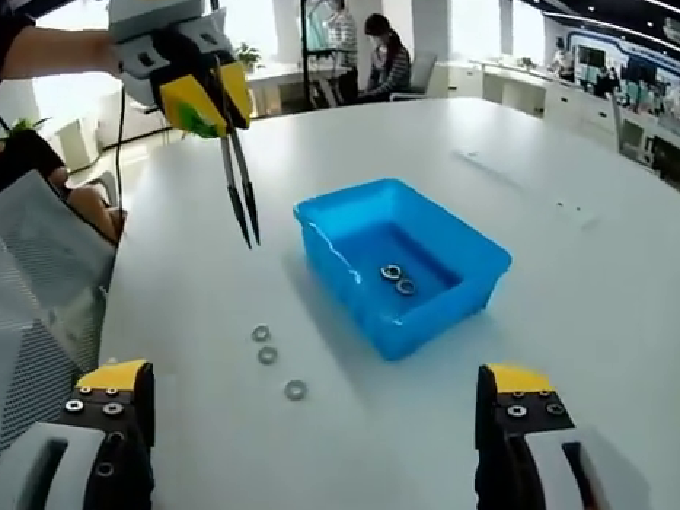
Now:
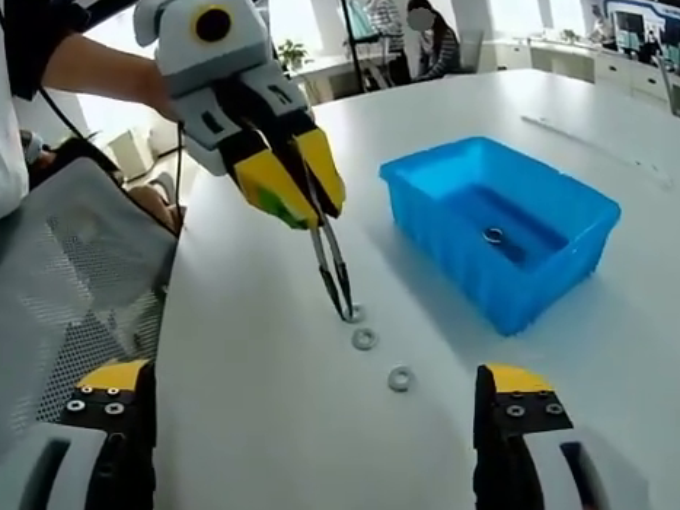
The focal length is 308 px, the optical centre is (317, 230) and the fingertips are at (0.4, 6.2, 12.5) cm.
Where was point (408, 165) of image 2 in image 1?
[321, 204]
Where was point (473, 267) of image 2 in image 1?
[363, 301]
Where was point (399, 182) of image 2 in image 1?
[310, 222]
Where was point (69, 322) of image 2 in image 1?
[24, 332]
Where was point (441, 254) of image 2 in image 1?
[341, 286]
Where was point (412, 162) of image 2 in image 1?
[326, 201]
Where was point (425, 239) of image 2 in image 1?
[329, 271]
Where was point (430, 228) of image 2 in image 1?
[333, 262]
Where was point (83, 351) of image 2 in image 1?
[37, 359]
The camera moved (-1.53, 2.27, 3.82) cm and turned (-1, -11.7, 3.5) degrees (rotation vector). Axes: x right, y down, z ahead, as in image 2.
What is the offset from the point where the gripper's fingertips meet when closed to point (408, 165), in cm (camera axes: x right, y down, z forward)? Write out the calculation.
Match in image 1: (321, 204)
Lens distortion: too large to triangulate
Depth by eye ≈ 25.4 cm
Right of the camera ≈ 7.8 cm
Down from the camera ≈ -5.6 cm
From the fingertips = (right, down, depth) − fingertips = (7.8, -5.6, 25.4) − (0.4, 6.2, 12.5) = (7.4, -11.8, 12.9) cm
Between the fingers? no
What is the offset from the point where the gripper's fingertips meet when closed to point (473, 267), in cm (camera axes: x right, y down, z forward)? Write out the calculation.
Match in image 1: (363, 301)
Lens distortion: too large to triangulate
Depth by eye ≈ 16.4 cm
Right of the camera ≈ 9.2 cm
Down from the camera ≈ 2.2 cm
From the fingertips = (right, down, depth) − fingertips = (9.2, 2.2, 16.4) − (0.4, 6.2, 12.5) = (8.8, -4.0, 3.9) cm
Between the fingers? no
